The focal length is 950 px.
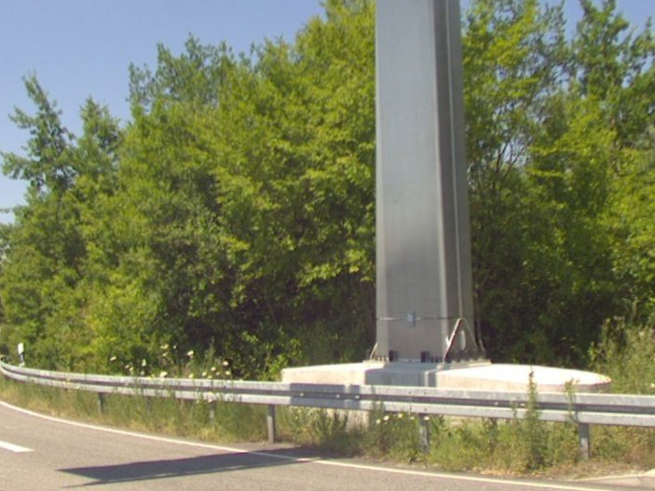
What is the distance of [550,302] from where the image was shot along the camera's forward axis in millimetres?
17910

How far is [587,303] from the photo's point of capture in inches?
738

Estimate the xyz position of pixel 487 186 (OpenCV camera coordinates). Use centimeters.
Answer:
(277, -97, 1741)

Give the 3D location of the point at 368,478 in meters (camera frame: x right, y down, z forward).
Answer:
(0.43, 2.39, 9.98)

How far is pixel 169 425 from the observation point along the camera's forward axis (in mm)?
14933

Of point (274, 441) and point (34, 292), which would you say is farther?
point (34, 292)

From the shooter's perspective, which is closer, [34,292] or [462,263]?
[462,263]

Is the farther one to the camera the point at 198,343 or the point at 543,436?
the point at 198,343

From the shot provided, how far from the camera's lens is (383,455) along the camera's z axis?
461 inches

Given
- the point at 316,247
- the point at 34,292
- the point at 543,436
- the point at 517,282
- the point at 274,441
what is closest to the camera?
the point at 543,436

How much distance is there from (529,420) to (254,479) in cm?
300

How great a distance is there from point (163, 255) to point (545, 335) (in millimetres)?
7958

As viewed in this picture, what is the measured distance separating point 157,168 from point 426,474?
10.8 metres

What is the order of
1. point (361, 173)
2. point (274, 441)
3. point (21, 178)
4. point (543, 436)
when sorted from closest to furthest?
point (543, 436) → point (274, 441) → point (361, 173) → point (21, 178)

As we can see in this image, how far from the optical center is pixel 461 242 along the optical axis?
1404 centimetres

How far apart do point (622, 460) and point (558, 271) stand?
8514 mm

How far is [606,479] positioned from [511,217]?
9.14 meters

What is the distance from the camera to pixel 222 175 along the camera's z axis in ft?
56.7

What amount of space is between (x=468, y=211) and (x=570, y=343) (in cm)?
814

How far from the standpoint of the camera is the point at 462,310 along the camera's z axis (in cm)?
1391

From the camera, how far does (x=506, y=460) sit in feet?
34.9

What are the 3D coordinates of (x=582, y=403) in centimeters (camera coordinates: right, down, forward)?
(263, 162, 1023)

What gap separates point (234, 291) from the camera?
66.8ft
